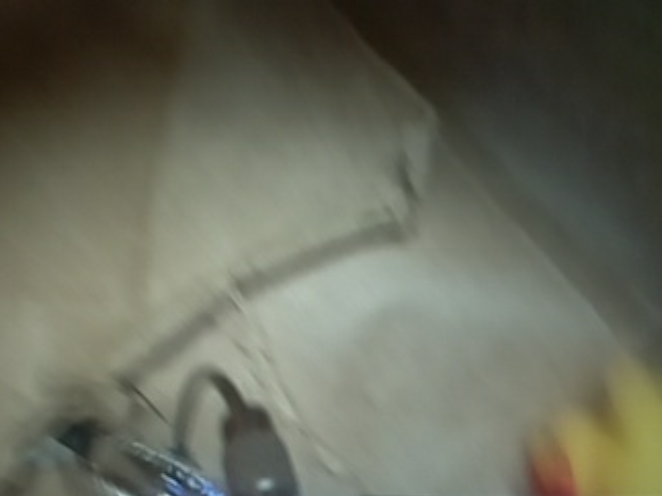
How far from the surface at x=76, y=42 is the silver keys @ x=187, y=464?
[1] 78 centimetres
[2] 11 centimetres
[3] 40 centimetres
[4] 21 centimetres
2
How far from the yellow duck @ x=634, y=435 is the pale brown paper floor @ x=328, y=263?
[1] 8 centimetres
[2] 28 centimetres
[3] 12 centimetres
[4] 19 centimetres
1
How far from the surface at x=636, y=406 is the surface at x=404, y=29?
[1] 10 centimetres
[2] 7 centimetres
1
How far from the surface at x=246, y=210 is the surface at x=68, y=13?
[1] 3 centimetres
[2] 7 centimetres
[3] 10 centimetres
[4] 5 centimetres
2
How far from the surface at x=169, y=124 is the surface at x=17, y=60?
[1] 2 centimetres
[2] 4 centimetres
2
